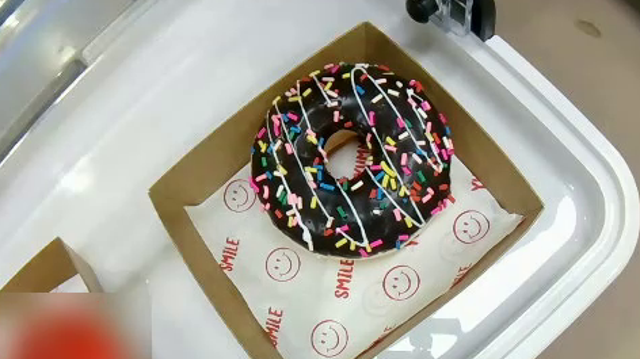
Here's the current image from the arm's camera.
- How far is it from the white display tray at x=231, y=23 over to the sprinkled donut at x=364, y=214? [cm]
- About 16.1 centimeters.
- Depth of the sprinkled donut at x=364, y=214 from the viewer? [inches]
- About 8.3 inches.
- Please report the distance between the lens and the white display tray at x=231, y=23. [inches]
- About 11.0 inches.
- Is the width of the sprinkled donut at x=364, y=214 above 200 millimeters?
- No.
